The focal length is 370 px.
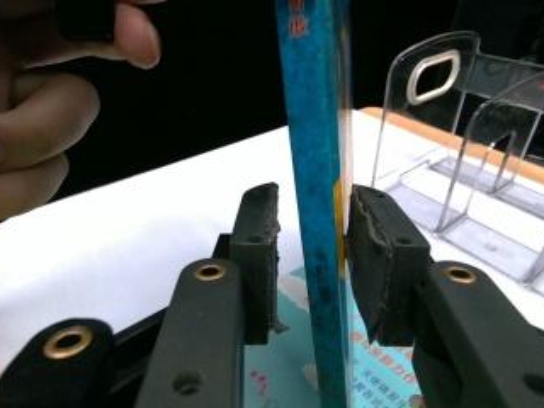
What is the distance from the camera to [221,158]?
1.525ft

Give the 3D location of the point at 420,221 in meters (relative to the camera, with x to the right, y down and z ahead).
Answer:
(0.142, 0.017, 0.347)

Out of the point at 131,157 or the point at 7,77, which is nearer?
the point at 7,77

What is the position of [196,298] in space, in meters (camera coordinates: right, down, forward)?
(-0.013, 0.016, 0.064)

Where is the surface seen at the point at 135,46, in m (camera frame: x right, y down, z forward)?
(-0.047, -0.054, 0.127)

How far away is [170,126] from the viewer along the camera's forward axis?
0.963 metres

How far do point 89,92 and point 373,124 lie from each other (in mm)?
460

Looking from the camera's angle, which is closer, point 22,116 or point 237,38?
point 22,116

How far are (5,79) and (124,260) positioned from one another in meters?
0.208

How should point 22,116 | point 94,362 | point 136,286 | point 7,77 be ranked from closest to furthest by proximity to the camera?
point 94,362 → point 22,116 → point 7,77 → point 136,286

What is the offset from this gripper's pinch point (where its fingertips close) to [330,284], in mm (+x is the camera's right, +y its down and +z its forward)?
(2, 13, -22)

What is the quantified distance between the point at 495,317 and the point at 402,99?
33.0 cm

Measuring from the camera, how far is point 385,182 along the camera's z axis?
40.3 centimetres

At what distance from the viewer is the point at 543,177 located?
407 mm

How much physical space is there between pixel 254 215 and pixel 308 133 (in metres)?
0.024

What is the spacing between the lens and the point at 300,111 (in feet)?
0.254

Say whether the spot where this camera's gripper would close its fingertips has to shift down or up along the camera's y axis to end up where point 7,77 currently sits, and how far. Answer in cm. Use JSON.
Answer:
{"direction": "up", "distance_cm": 5.4}

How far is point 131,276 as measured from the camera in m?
0.308

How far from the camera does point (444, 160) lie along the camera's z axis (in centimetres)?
43.6

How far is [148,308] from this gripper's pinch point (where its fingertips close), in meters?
0.211

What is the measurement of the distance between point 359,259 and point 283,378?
0.452 ft

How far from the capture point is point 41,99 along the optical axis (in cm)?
12.4

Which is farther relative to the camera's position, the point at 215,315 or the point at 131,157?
the point at 131,157

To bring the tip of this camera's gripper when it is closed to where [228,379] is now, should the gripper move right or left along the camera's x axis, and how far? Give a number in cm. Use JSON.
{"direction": "left", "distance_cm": 1.8}

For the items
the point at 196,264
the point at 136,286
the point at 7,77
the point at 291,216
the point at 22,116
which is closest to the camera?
the point at 196,264

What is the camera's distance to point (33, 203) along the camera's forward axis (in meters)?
0.126
